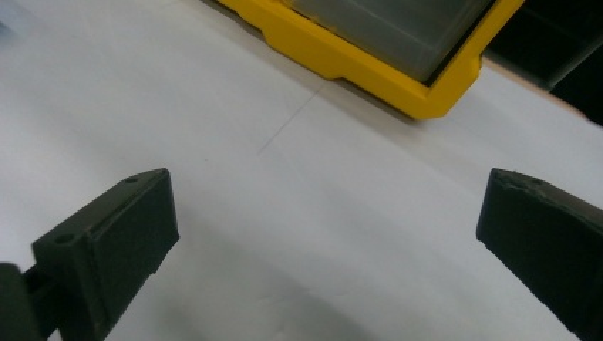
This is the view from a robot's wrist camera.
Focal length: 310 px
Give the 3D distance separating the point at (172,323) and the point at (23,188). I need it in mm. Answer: Around 73 millimetres, point to point.
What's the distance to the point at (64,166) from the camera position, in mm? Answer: The depth is 119 millimetres.
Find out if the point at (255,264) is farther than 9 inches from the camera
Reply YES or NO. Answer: NO
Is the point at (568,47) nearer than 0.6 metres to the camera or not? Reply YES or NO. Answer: NO
